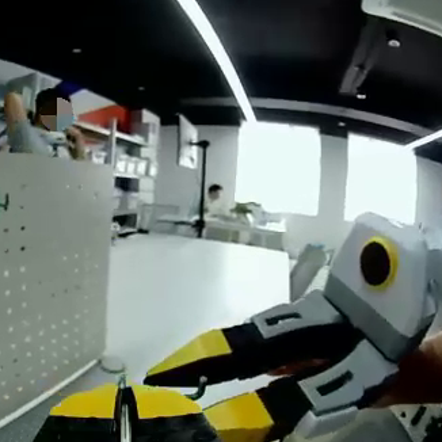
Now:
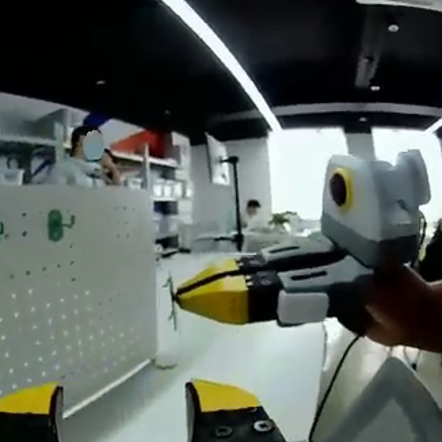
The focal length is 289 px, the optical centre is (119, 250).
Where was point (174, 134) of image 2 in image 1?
[145, 112]
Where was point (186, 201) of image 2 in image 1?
[149, 179]
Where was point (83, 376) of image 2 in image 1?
[27, 379]
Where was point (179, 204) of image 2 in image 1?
[141, 181]
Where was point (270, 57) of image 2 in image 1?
[258, 49]
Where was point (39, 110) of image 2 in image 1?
[10, 73]
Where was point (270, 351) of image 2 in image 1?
hidden
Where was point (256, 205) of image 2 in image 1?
[218, 189]
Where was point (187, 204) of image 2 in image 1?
[150, 182]
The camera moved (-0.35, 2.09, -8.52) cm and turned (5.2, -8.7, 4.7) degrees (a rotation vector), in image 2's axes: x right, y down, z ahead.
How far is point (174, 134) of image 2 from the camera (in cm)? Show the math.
Match in image 1: (145, 112)
Lens distortion: too large to triangulate
Depth ≈ 482.9 cm
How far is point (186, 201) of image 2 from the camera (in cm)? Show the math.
Match in image 1: (149, 179)
Lens distortion: small
Corrected for the turn = (149, 179) rotated by (-5.2, 8.7, -4.7) degrees = (188, 201)
Shift in x = 188 − 186 = 2 px, too small to triangulate
Depth ≈ 462.2 cm
